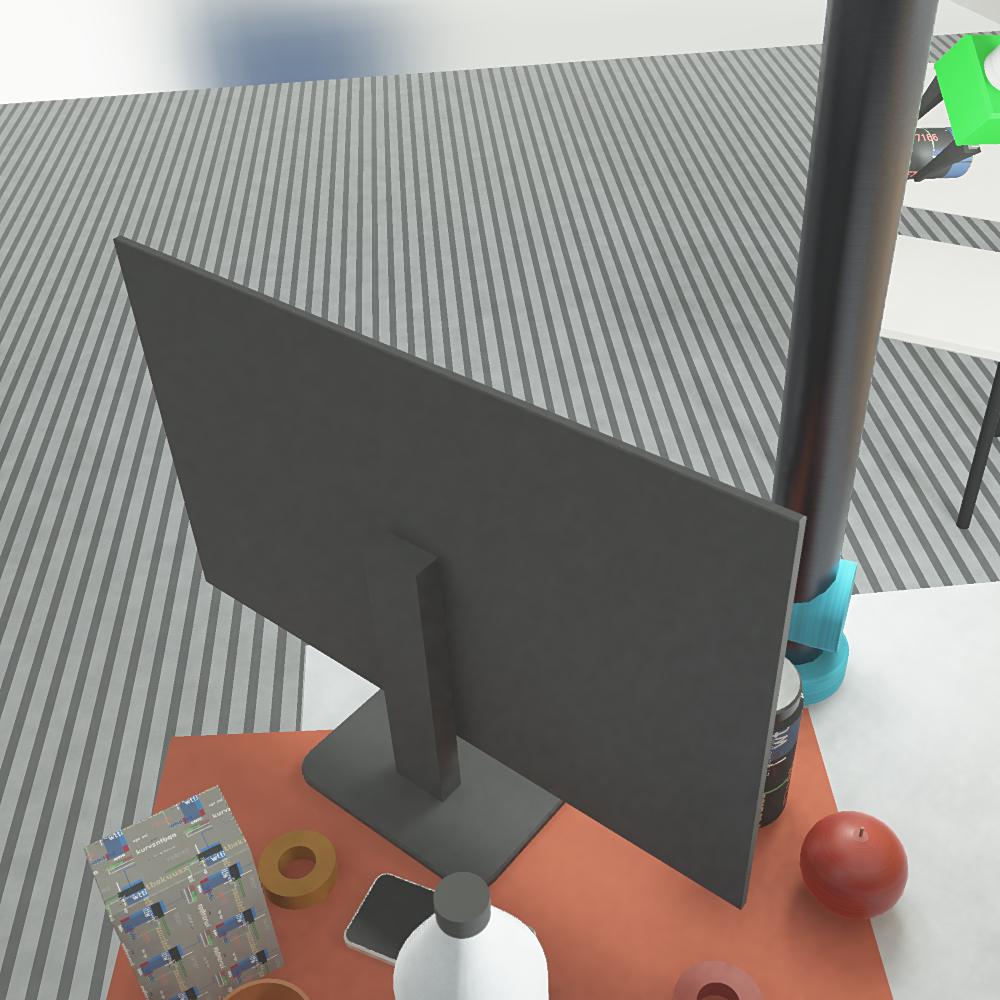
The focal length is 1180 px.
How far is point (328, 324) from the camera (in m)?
0.82
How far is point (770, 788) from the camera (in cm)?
97.4
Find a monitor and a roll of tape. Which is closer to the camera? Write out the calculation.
Monitor: at (479, 585), depth ~ 86.7 cm
Roll of tape: at (306, 885), depth ~ 96.6 cm
Depths: 86.7 < 96.6
Closer: monitor
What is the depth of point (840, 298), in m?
0.83
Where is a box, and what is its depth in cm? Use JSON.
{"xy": [187, 901], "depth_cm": 83.0}
